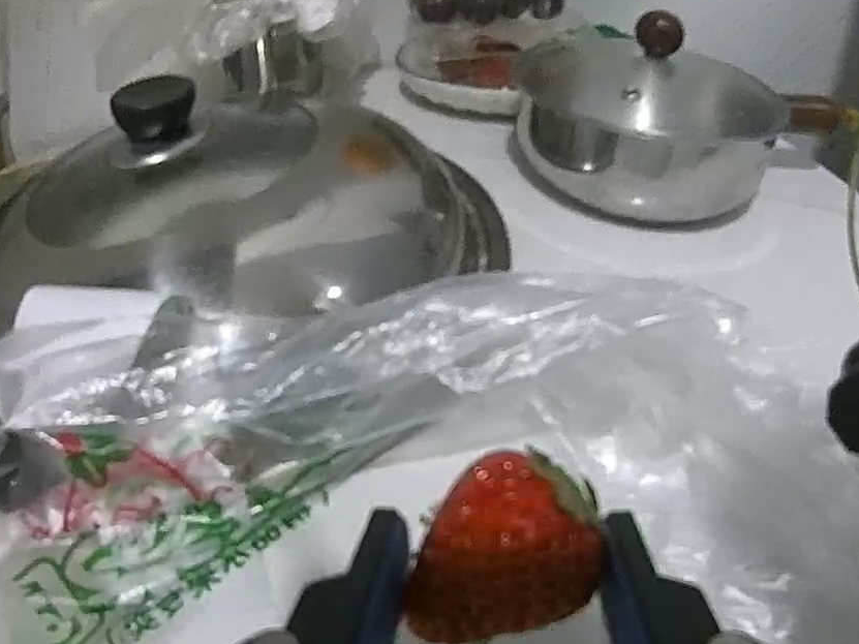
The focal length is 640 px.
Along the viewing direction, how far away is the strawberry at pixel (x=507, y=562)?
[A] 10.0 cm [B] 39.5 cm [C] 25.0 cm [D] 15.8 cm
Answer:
[A] 10.0 cm
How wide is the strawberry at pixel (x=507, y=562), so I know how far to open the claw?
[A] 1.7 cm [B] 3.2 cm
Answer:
[B] 3.2 cm
